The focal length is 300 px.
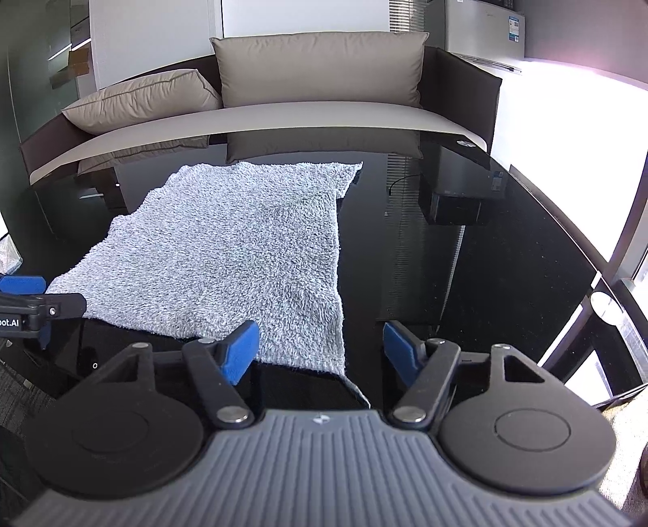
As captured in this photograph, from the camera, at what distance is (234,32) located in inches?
51.28

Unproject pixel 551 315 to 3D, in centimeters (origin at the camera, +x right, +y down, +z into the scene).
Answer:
(17.1, 4.3, 17.4)

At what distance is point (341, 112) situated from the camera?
2.927 feet

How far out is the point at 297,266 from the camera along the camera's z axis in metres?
0.22

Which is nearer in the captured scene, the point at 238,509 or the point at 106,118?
the point at 238,509

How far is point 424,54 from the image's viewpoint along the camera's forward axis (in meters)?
1.11

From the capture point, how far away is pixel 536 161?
129.6 centimetres

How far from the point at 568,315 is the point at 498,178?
0.27 m

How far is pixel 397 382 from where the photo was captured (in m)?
0.15

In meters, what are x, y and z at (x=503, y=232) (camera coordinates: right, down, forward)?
(0.182, -0.025, 0.261)

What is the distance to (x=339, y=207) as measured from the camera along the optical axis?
30.3 centimetres

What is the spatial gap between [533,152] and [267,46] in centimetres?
147.9

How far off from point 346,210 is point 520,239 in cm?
18.0

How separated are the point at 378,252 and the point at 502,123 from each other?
1.62 m

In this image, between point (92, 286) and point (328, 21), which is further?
point (328, 21)

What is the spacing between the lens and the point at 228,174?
387mm

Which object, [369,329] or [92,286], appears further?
[92,286]

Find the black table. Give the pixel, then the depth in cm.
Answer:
(506,251), 23.6 cm
